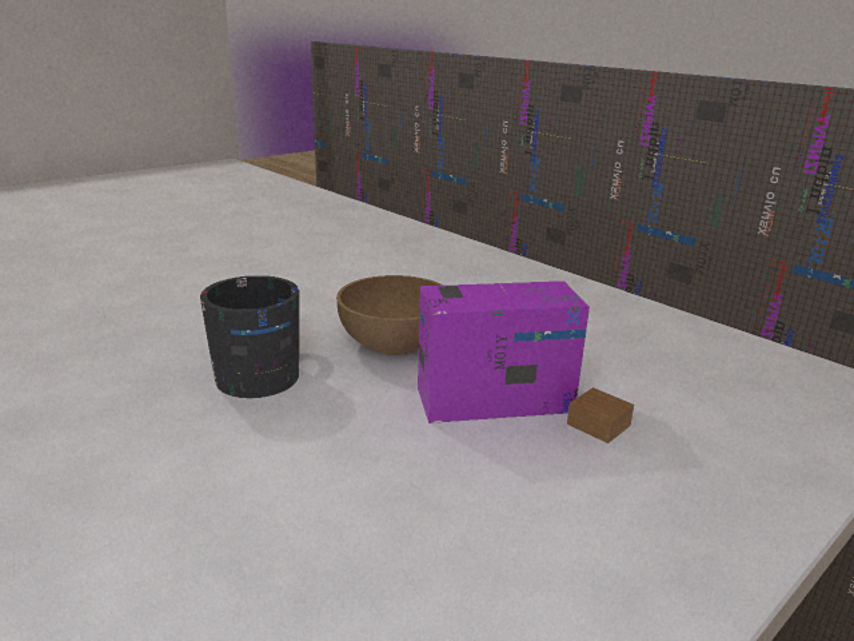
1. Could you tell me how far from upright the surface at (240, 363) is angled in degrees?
3
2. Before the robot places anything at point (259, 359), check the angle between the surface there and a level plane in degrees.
87
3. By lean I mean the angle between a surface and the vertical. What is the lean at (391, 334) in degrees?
11
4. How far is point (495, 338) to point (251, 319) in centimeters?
18.5
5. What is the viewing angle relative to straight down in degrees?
66
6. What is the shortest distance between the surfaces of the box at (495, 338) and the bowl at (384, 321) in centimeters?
3.1
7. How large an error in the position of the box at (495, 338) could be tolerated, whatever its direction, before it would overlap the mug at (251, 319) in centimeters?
9.9
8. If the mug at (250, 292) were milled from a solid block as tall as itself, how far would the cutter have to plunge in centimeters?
7.2
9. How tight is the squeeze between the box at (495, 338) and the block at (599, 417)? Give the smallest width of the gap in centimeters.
0.4
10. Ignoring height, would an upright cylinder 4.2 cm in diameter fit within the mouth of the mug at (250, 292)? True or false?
true
